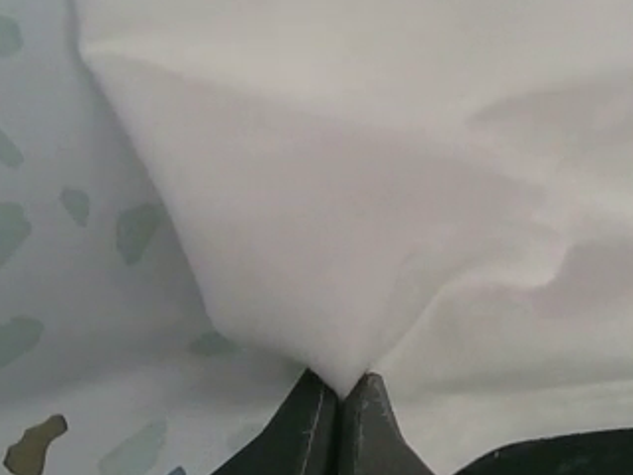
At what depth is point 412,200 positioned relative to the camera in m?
0.169

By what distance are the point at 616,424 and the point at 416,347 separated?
71 millimetres

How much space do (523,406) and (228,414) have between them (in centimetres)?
7.3

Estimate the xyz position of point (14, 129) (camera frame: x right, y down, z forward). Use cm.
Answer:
(-5.7, -2.0, 15.2)

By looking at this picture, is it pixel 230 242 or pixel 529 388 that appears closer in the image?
pixel 230 242

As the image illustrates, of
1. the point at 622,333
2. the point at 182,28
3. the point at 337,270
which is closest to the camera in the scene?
the point at 182,28

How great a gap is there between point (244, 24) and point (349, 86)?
0.024 metres

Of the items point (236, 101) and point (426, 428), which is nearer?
point (236, 101)

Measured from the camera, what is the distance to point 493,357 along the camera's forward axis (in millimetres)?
179

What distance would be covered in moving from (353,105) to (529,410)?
0.089m

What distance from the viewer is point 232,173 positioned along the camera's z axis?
0.159 metres

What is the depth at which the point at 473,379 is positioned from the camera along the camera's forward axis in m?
0.177

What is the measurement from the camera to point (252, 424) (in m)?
0.196

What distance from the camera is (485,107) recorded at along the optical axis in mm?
168

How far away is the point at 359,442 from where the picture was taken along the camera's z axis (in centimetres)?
10.2

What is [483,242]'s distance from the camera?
0.577 ft

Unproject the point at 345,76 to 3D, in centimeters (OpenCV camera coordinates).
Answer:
(0.6, -3.3, 15.9)

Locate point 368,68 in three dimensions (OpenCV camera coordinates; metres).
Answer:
(0.011, -0.035, 0.159)

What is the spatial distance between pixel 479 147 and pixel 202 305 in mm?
72

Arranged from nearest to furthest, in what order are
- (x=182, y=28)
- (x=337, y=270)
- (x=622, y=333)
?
(x=182, y=28)
(x=337, y=270)
(x=622, y=333)

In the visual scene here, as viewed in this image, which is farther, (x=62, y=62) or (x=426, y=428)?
(x=426, y=428)

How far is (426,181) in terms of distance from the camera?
0.169 meters

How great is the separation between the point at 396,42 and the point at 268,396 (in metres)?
0.091
